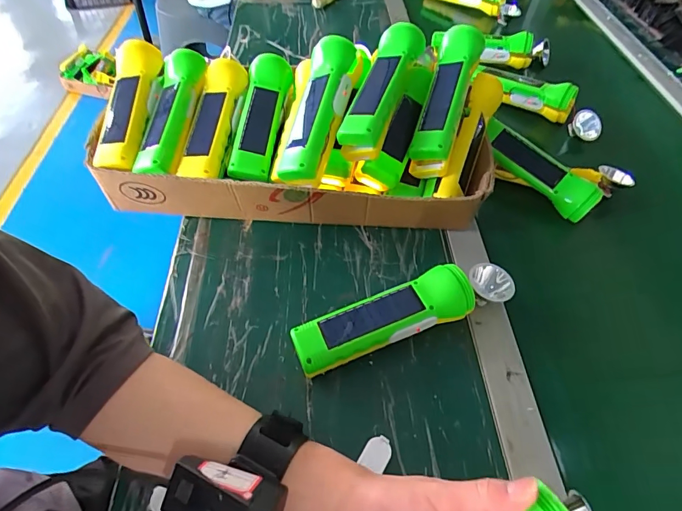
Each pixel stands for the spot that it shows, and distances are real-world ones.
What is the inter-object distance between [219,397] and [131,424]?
0.194ft

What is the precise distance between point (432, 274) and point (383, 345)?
0.079 metres

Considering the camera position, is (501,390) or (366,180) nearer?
(501,390)

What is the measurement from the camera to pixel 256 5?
0.837 m

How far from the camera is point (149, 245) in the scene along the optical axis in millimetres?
1775

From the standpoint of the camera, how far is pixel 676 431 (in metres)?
0.657

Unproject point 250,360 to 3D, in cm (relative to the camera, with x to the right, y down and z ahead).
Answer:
(-8.1, 9.5, 37.1)

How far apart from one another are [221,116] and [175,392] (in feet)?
0.928

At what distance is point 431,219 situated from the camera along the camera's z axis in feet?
1.467

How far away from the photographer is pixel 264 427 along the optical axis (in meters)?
0.286

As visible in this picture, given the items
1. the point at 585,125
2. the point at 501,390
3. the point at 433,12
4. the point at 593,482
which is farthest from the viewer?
the point at 433,12

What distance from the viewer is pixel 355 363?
36.9cm

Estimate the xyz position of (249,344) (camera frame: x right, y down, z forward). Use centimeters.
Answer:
(-8.4, 8.2, 38.0)

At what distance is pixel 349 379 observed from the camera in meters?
0.362

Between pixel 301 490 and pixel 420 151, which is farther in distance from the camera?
pixel 420 151

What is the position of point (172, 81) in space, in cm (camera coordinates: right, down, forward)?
(-18.8, -19.3, 45.8)

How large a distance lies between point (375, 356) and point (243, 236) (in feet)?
0.644

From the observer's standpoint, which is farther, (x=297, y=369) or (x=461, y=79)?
(x=461, y=79)

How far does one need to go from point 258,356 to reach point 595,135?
1.828ft

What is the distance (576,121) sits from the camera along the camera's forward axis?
1.972ft

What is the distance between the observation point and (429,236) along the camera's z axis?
464 millimetres

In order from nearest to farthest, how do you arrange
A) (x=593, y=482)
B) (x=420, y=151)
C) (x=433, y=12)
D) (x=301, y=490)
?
(x=301, y=490), (x=420, y=151), (x=593, y=482), (x=433, y=12)

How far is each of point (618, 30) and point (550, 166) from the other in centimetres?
62.1
